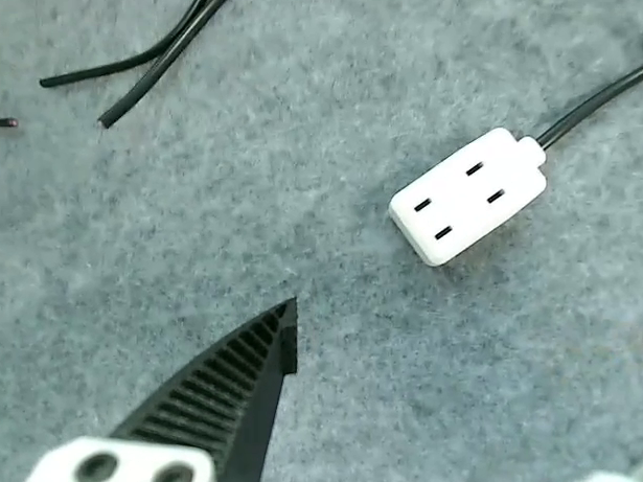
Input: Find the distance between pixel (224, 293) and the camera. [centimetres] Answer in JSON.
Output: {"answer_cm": 19.3}
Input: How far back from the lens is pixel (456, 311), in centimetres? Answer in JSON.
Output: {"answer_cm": 17.9}
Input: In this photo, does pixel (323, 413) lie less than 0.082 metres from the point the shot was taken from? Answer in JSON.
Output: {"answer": false}
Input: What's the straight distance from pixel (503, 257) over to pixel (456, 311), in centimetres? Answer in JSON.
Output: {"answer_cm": 2.6}
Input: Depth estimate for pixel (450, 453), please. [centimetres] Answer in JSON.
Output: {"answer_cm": 17.5}
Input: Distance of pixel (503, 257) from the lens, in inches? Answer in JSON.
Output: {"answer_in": 7.0}
